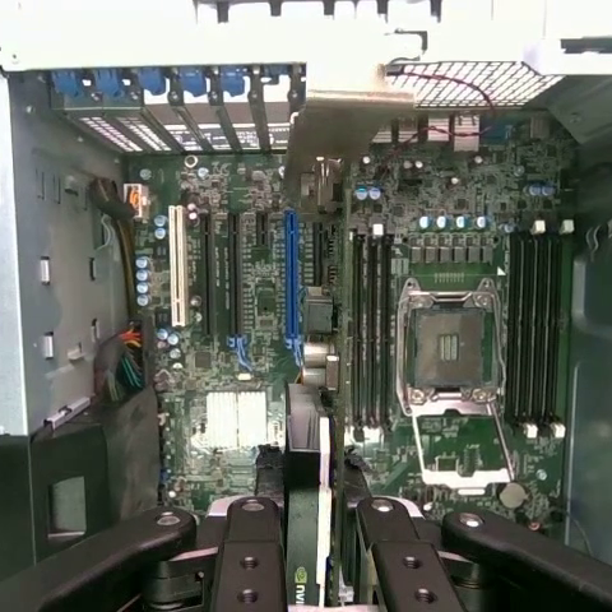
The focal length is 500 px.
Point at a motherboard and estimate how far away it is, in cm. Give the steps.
Location: (422, 283)
Edges: (143, 314), (567, 322)
Apparent size = sqrt((567 - 143)^2 + (322 - 314)^2) = 424 px
True size ≈ 31.3 cm
Distance = focal length * true size / apparent size = 500 * 31.3 / 424 = 36.9 cm
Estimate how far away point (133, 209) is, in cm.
32.7
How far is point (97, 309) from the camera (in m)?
0.321
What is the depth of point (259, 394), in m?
0.374
